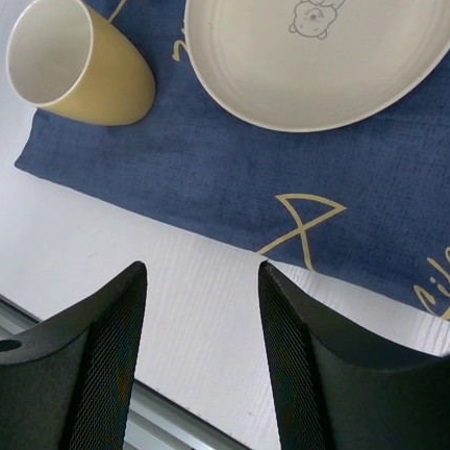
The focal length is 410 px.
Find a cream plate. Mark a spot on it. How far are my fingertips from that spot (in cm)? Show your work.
Where the fingertips would meet: at (203, 266), depth ~ 14.9 cm
Cream plate: at (327, 41), depth ~ 29.7 cm
Ahead = object depth - fingertip depth = 29.7 - 14.9 = 14.8 cm
Right of the fingertips ~ 9.0 cm
Down from the fingertips ~ -14.8 cm
Total distance = sqrt(ahead**2 + right**2 + down**2) = sqrt(14.8**2 + 9.0**2 + (-14.8)**2) = 22.8 cm
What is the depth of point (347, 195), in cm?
28.6
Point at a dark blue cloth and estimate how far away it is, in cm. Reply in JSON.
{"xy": [390, 177], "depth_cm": 27.4}
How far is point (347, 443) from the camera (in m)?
0.064
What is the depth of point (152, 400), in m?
0.354
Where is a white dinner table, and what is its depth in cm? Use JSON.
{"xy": [25, 218], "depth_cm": 42.2}
